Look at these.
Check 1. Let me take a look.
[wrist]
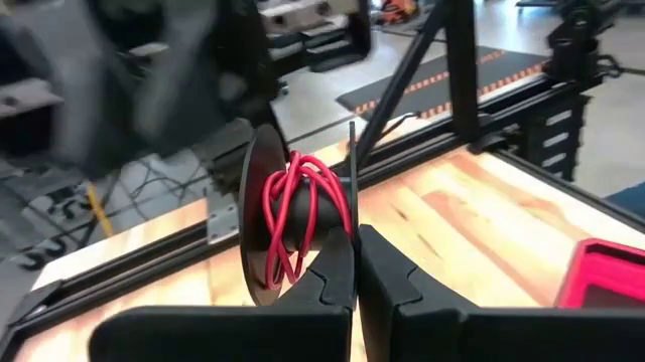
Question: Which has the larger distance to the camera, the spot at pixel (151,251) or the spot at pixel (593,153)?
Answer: The spot at pixel (593,153)

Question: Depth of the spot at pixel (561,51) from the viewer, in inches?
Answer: Approx. 21.3in

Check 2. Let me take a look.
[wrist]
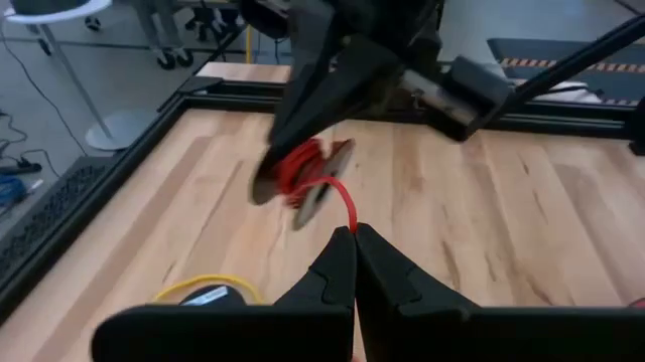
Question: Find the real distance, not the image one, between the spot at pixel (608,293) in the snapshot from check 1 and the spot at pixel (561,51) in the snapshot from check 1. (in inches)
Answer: Approx. 17.2in

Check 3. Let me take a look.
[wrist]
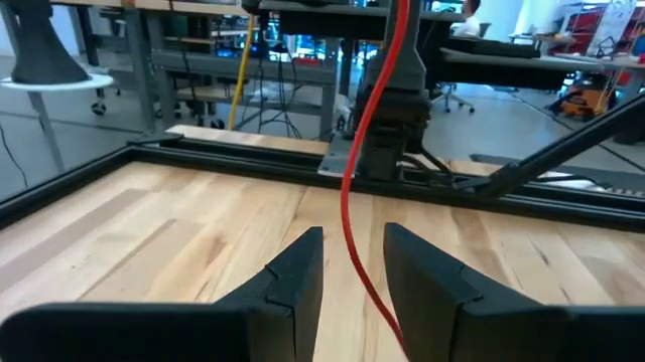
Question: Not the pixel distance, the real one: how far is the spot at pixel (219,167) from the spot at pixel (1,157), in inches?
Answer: Approx. 97.8in

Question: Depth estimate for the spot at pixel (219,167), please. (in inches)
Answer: Approx. 18.3in

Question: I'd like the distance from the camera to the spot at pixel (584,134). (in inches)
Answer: Approx. 14.6in

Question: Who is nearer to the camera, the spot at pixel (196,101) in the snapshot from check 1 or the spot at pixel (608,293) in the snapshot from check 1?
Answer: The spot at pixel (196,101) in the snapshot from check 1

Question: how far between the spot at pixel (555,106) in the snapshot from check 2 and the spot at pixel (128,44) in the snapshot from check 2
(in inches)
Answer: Approx. 121.2in

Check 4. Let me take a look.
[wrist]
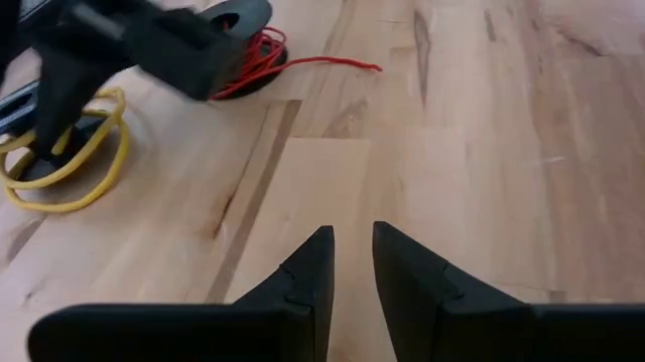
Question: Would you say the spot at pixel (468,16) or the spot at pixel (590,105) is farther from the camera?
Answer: The spot at pixel (468,16)

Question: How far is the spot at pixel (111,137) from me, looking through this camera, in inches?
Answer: Approx. 8.5in

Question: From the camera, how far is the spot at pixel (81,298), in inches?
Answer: Approx. 5.7in

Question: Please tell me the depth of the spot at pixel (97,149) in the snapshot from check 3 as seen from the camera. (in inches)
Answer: Approx. 89.4in

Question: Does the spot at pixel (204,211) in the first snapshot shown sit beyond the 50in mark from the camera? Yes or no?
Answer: No

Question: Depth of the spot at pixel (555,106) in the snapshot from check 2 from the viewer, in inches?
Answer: Approx. 20.5in

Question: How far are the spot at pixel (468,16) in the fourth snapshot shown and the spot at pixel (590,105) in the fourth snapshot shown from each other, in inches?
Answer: Approx. 4.0in

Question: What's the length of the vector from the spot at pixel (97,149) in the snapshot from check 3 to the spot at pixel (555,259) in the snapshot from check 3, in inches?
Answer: Approx. 105.7in

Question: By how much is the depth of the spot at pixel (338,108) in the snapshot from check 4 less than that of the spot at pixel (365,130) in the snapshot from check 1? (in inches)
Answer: 11.8in

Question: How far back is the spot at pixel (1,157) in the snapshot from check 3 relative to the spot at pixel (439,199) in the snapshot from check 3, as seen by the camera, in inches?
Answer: Approx. 64.1in

